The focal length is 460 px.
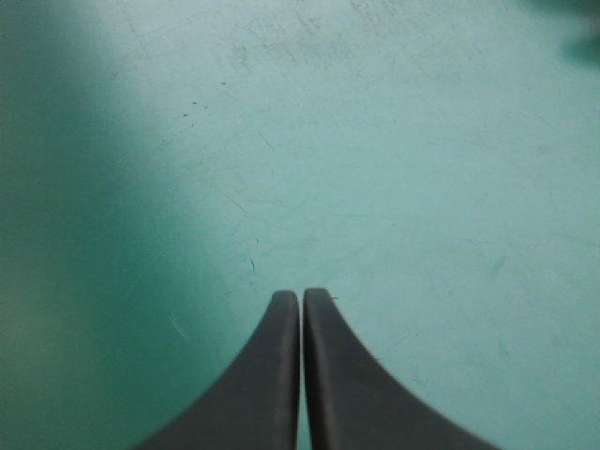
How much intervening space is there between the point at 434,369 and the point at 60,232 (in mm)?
242

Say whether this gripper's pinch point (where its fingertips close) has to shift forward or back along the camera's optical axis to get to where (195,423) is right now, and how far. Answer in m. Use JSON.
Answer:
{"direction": "back", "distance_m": 0.056}

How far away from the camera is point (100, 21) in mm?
423

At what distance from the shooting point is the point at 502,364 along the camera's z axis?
24.6 cm

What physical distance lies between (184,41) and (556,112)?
0.988 ft

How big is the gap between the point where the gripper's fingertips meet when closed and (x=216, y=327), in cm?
15.6

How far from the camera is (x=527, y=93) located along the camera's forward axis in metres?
0.35

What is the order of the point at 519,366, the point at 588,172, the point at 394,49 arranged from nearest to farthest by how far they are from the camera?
the point at 519,366
the point at 588,172
the point at 394,49

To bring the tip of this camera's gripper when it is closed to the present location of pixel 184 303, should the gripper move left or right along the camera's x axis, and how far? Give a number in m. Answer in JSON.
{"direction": "left", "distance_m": 0.067}

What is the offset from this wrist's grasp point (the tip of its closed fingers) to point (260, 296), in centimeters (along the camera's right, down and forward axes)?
(-2.3, 2.4, 15.3)

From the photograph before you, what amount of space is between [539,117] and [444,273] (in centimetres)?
14.9

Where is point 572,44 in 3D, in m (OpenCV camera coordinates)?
(0.222, -0.127, 0.377)

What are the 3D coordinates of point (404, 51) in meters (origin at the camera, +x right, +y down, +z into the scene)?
(0.089, -0.124, 0.383)

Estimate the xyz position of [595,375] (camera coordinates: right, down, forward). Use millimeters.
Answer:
(154, 90, 241)

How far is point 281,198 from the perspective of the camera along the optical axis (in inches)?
12.19

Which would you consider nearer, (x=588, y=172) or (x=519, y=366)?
(x=519, y=366)

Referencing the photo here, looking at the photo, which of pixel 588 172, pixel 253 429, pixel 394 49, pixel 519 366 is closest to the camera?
pixel 253 429

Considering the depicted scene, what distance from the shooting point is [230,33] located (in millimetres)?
406

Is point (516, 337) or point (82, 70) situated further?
point (82, 70)

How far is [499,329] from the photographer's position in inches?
10.08

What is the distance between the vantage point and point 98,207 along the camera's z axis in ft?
1.02

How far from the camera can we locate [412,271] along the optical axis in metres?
0.28

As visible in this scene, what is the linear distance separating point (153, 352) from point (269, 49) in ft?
0.85

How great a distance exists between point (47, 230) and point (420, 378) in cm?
24.6

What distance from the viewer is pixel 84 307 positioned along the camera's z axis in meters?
0.27

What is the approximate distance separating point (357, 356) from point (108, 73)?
36.9 centimetres
